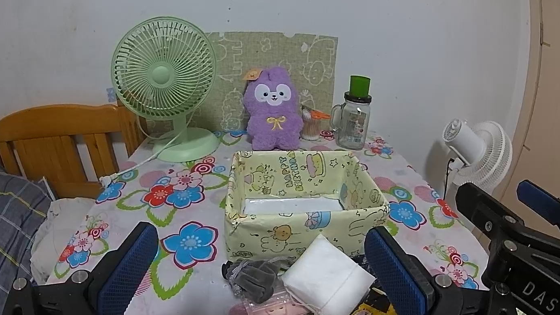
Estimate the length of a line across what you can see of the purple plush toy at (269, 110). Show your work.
True span ≈ 13.0 cm
Edge pixels: (248, 113), (299, 106)
Apparent span = sqrt((299 - 248)^2 + (113 - 106)^2) = 51 px
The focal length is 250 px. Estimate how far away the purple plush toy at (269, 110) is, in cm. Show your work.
Distance = focal length * true span / apparent span = 250 * 13.0 / 51 = 63.7 cm
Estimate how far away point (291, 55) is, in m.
0.643
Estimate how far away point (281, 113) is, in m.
0.591
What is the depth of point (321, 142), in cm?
66.0
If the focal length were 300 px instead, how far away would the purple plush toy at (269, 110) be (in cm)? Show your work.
Distance = focal length * true span / apparent span = 300 * 13.0 / 51 = 76.5 cm
